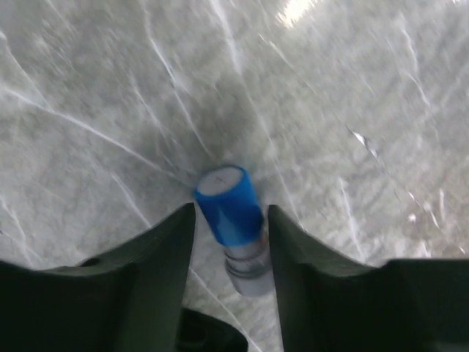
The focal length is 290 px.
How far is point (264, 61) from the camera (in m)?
0.12
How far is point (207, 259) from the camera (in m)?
0.18
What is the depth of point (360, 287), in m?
0.04
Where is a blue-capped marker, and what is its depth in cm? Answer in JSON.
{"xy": [223, 193], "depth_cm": 12.9}
